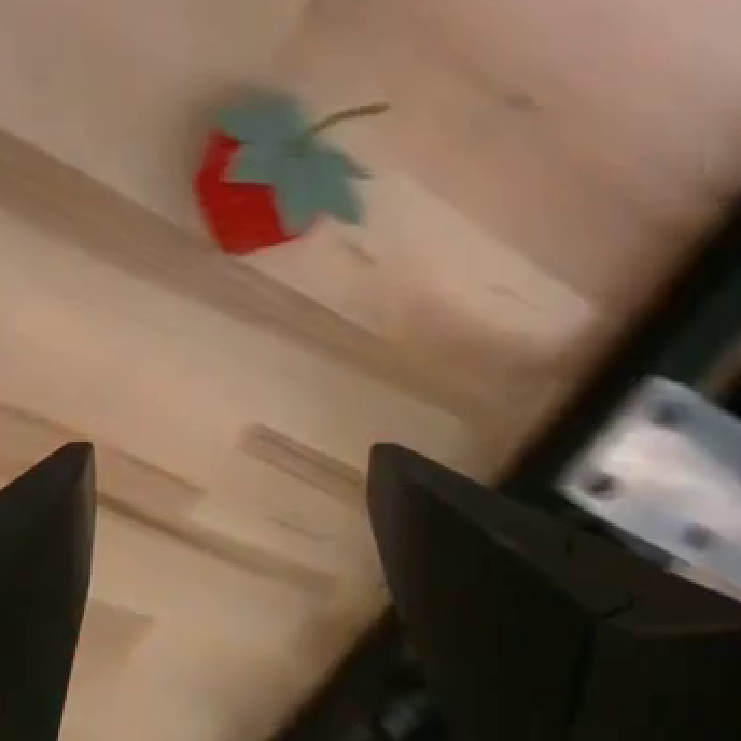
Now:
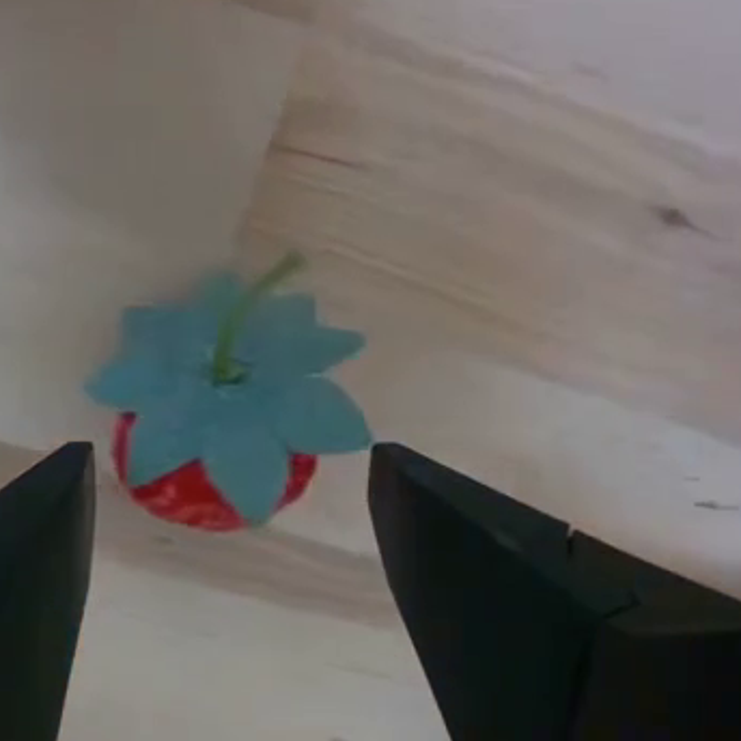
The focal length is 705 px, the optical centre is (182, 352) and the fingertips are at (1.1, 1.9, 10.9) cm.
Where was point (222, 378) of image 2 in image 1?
[295, 154]
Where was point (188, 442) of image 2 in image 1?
[266, 174]
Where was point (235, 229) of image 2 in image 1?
[278, 53]
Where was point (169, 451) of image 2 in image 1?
[254, 173]
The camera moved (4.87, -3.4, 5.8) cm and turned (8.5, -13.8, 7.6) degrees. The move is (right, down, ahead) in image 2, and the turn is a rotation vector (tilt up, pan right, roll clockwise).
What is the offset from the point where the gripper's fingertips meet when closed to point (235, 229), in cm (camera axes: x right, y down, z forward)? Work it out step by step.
Same point in image 1: (278, 53)
Lens distortion: small
With the camera's turn undone = (278, 53) rotated by (-8.5, 13.8, -7.6) degrees = (415, 136)
Parallax in x = 415 - 235 = 180 px
Pixels from centre = 415 - 182 = 233 px
Depth = (focal length × move right - pixels from centre × move ahead) / parallax = (705 × 4.87 - 233 × 5.8) / 180 = (3433.35 - 1351.4) / 180 = 2081.95 / 180 = 11.6 cm
Right of the camera = (x - centre x) × depth / focal length = (235 - 182) × 11.6 / 705 = 0.9 cm
Down from the camera = (y - centre y) × depth / focal length = (229 - 352) × 11.6 / 705 = -2.0 cm
From the fingertips = (right, down, depth) - fingertips = (0.9, -2.0, 11.6) - (1.1, 1.9, 10.9) = (-0.2, -3.9, 0.7) cm
If I closed now, would that point be between the fingertips? no
